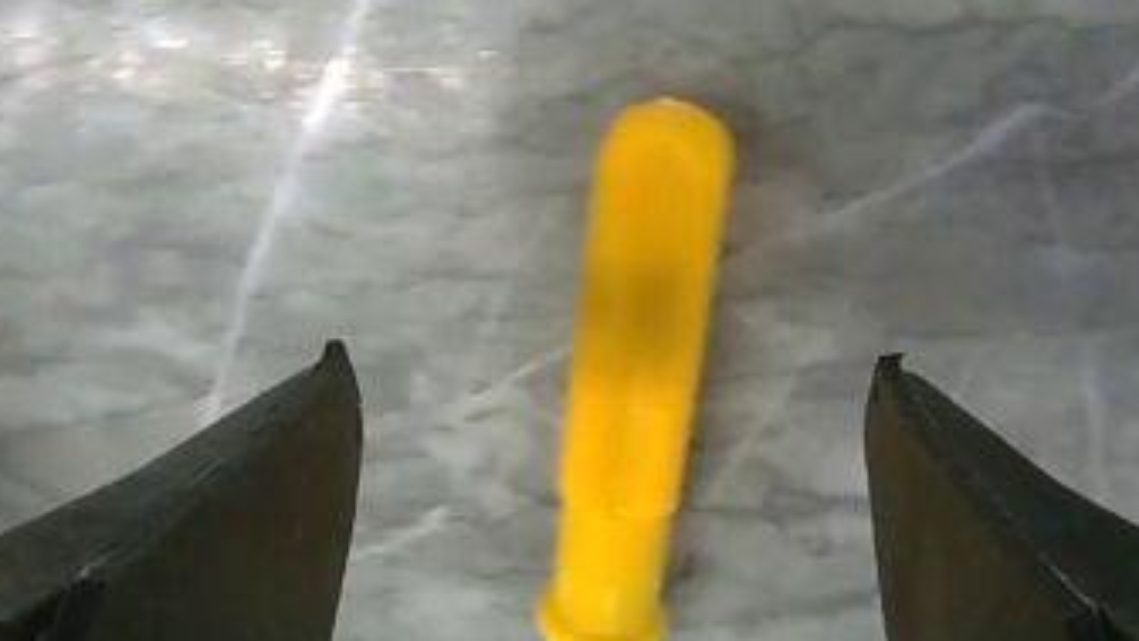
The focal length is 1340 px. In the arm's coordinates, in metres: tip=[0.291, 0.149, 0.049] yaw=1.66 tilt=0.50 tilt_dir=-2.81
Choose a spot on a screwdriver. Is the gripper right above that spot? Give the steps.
Screwdriver: pixel (635, 391)
Going straight down, the gripper lands at: (635, 311)
Error right in the picture ≈ 0.000 m
Error up in the picture ≈ -0.011 m
Picture right, in the arm's axes = (cos(yaw), sin(yaw)) = (cos(1.66), sin(1.66)) = (-0.089, 0.996)
Picture up, in the arm's axes = (-sin(yaw), cos(yaw)) = (-0.996, -0.089)
Move = error right · picture right + error up · picture up = 0.000 · (-0.089, 0.996) + (-0.011) · (-0.996, -0.089) = (0.011, 0.001) m
Target = tip + move = (0.291, 0.149) + (0.011, 0.001) = (0.302, 0.150) m
Distance to move = √(0.011² + 0.001²) = 0.011 m
Lined up (within 0.02 m)? 0.011 < 0.02, so yes
